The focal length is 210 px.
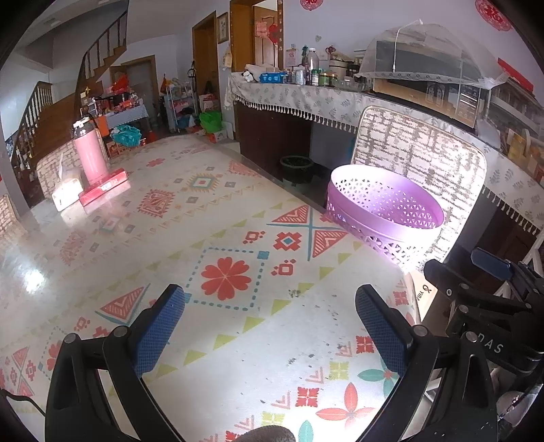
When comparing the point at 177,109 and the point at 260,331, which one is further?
the point at 177,109

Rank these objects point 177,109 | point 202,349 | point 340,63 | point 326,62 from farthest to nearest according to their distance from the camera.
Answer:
point 177,109 > point 326,62 > point 340,63 > point 202,349

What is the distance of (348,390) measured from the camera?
0.120 m

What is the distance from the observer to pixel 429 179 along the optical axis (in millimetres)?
440

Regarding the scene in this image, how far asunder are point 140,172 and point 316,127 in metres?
1.650

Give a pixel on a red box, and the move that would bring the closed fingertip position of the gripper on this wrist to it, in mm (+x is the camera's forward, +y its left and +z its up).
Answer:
(104, 187), offset (233, 384, 124)

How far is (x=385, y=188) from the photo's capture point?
1.287 feet

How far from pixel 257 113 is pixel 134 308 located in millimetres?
1561

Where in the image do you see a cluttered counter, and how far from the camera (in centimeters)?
(306, 92), 97.6 centimeters

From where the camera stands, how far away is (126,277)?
20.5cm

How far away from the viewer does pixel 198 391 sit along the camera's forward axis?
12.2 cm

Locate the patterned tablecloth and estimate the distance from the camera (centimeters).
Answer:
[224, 272], 21.7 centimeters

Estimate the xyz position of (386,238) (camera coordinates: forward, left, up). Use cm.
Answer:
(23.9, -14.8, -1.6)

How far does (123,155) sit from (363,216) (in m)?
0.740

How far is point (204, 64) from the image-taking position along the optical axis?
2.675 metres

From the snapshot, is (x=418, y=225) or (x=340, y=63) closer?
(x=418, y=225)

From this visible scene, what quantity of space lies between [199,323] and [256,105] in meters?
1.513

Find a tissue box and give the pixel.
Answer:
(66, 194)

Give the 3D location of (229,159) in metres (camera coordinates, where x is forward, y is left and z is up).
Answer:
(0.445, 0.092, 0.148)

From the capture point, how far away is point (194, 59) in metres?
2.703

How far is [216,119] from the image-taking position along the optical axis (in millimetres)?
2798

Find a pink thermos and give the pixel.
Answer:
(89, 153)
